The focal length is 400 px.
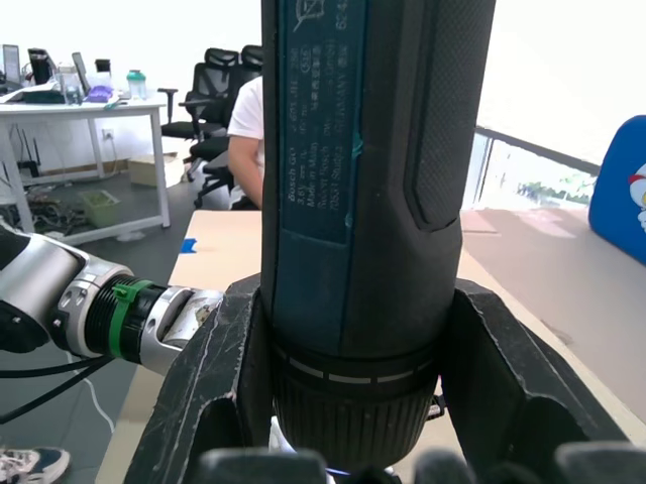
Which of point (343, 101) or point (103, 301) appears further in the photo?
point (103, 301)

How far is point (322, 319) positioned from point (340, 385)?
0.014 metres

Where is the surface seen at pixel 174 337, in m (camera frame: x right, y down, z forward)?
(-0.093, 0.062, 0.245)

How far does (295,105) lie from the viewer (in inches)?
2.37

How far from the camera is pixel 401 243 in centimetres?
6.2

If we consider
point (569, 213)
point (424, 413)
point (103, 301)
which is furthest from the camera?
point (569, 213)

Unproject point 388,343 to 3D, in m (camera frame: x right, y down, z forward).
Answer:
(0.011, 0.018, 0.069)

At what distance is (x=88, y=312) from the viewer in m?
0.259

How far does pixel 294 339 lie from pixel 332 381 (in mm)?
10

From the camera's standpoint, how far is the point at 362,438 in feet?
0.259

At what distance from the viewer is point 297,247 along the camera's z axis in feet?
0.218

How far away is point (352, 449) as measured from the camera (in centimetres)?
8.1

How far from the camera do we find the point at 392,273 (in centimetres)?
6.4

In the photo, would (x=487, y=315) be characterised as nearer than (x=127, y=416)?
Yes

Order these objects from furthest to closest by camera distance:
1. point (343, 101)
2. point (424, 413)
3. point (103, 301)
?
point (103, 301) → point (424, 413) → point (343, 101)

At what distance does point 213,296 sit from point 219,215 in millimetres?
379

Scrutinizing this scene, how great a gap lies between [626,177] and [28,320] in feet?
2.433

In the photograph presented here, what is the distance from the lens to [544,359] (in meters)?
0.062

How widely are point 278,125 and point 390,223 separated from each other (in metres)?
0.023

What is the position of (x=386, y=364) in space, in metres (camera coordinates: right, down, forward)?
(0.011, 0.023, 0.071)

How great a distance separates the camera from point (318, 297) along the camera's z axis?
67mm

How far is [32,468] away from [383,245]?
1298mm
